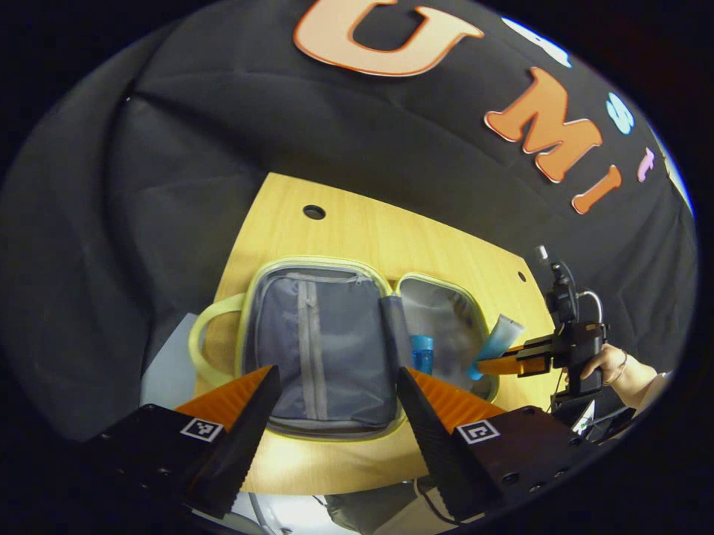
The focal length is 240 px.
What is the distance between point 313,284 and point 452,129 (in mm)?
475

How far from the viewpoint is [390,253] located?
0.550m

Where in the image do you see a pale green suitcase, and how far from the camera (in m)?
(252, 297), 0.311 m

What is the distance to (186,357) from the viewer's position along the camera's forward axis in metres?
0.773

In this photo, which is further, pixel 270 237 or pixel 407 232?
pixel 407 232

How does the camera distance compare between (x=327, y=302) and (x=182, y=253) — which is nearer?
(x=327, y=302)

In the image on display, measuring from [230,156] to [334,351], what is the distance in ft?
1.891

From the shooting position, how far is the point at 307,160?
0.538 m

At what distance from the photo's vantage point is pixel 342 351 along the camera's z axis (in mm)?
315

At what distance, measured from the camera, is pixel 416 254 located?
58.6cm

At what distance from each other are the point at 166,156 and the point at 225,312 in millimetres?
487

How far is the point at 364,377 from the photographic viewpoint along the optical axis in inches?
11.66

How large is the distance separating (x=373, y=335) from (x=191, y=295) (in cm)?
82.1

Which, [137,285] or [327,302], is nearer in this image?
[327,302]

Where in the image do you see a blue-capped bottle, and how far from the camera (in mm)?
(421, 353), 366 mm

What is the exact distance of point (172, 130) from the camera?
0.340m

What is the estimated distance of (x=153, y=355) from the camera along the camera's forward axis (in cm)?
68.9

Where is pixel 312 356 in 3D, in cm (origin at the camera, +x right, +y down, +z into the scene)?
(-6.0, 13.7, 29.8)

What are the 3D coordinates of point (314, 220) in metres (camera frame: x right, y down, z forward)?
(-0.098, -0.125, 0.536)

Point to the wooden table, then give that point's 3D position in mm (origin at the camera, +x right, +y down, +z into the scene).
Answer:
[386, 230], at (77, -108, 605)
